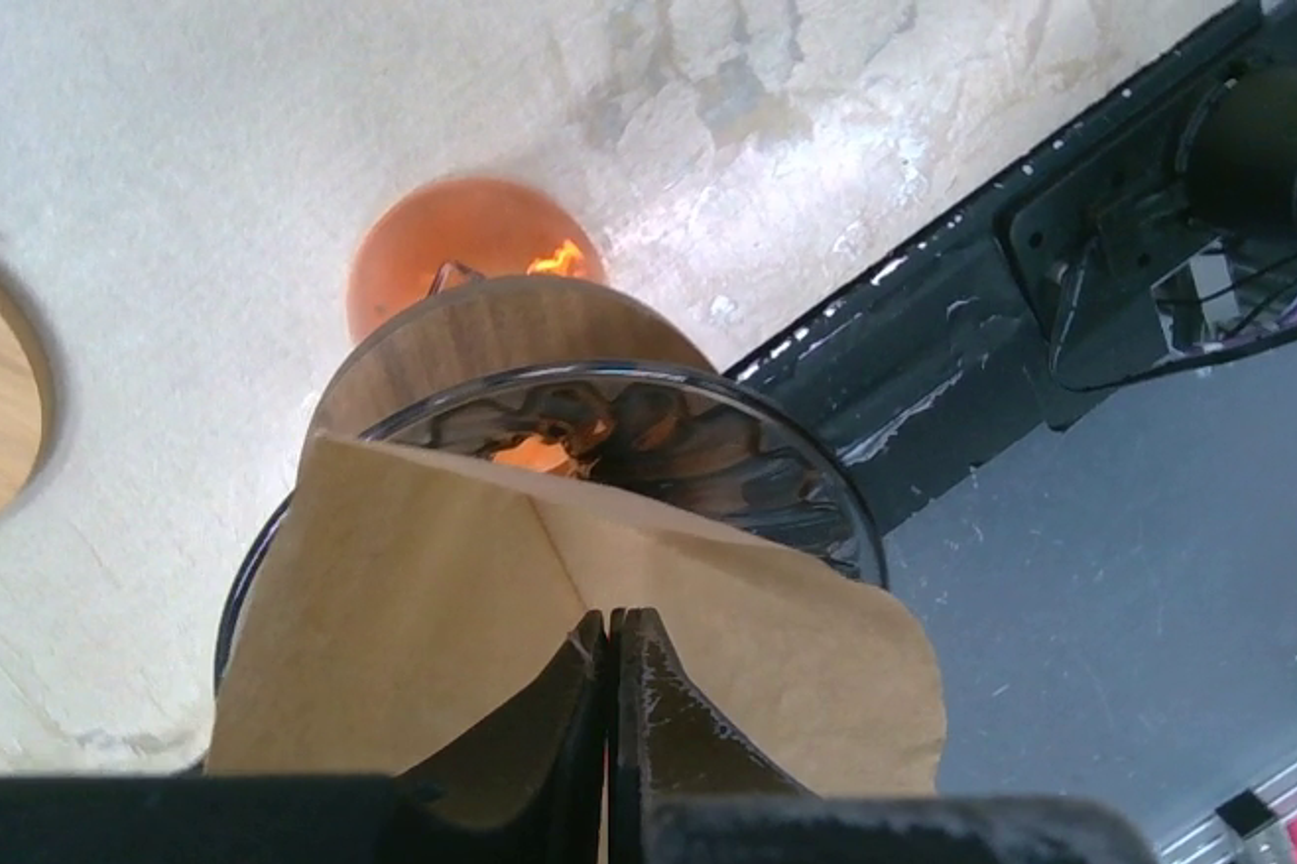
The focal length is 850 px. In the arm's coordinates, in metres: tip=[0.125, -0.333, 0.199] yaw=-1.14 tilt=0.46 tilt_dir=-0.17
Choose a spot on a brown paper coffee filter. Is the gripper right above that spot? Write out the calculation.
Brown paper coffee filter: pixel (445, 559)
Going straight down, the gripper lands at: (509, 331)
Error right in the image ≈ -0.028 m
Error up in the image ≈ 0.028 m, ignoring height (the point only appears below the landing spot because of the viewpoint)
Image right, in the arm's axes = (cos(yaw), sin(yaw)) = (cos(-1.14), sin(-1.14)) = (0.418, -0.909)
Image up, in the arm's axes = (-sin(yaw), cos(yaw)) = (0.909, 0.418)
Move = error right × image right + error up × image up = -0.028 × (0.418, -0.909) + 0.028 × (0.909, 0.418) = (0.014, 0.037) m
Target = tip + move = (0.125, -0.333) + (0.014, 0.037) = (0.139, -0.296) m
Distance to move = √(0.014² + 0.037²) = 0.040 m
Lined up (within 0.02 m)? 0.040 ≥ 0.02, so no
